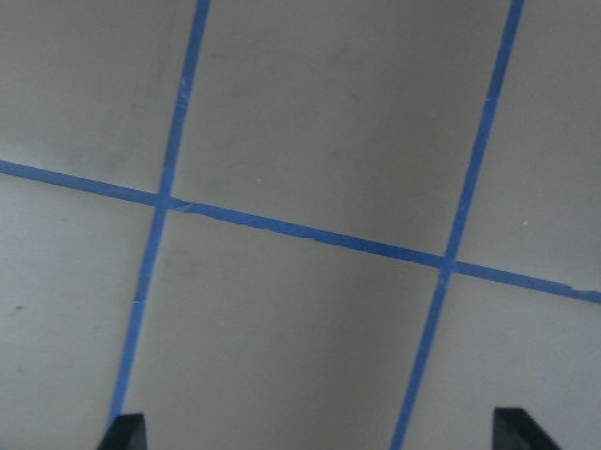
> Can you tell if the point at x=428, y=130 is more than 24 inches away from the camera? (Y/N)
N
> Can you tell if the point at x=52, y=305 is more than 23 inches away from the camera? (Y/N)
N
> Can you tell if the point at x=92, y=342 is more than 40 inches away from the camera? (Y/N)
N
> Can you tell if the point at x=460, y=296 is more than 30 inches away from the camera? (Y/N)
N
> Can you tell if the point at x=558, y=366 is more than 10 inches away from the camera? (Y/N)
Y
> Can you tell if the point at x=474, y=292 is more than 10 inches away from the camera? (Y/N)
Y
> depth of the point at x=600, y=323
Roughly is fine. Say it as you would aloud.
nineteen inches
